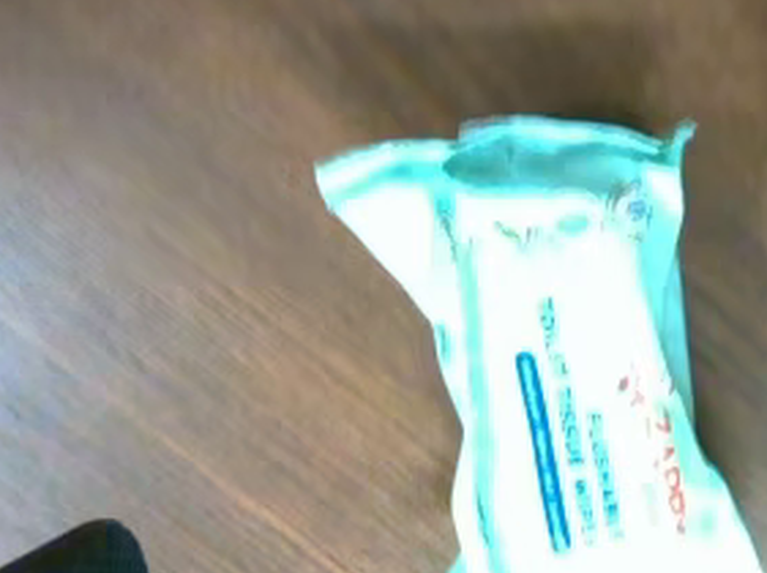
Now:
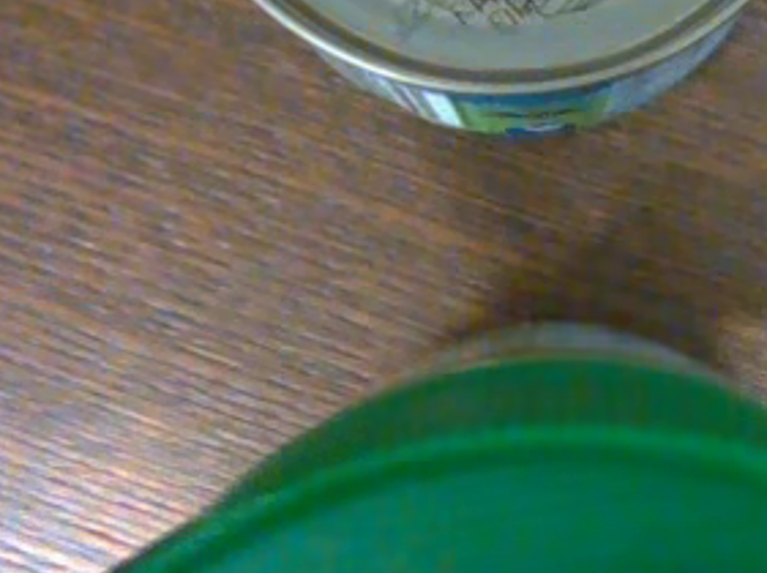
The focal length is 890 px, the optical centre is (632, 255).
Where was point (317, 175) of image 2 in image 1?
out of view
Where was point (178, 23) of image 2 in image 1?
out of view
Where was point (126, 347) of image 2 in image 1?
out of view
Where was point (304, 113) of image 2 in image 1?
out of view
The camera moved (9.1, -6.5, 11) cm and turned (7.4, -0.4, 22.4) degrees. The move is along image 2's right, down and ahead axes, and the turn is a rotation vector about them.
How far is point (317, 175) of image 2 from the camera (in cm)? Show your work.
Match in image 1: out of view, so can't triangulate
Depth ~ 12.6 cm
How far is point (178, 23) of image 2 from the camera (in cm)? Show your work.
Match in image 1: out of view, so can't triangulate
Depth ~ 12.6 cm
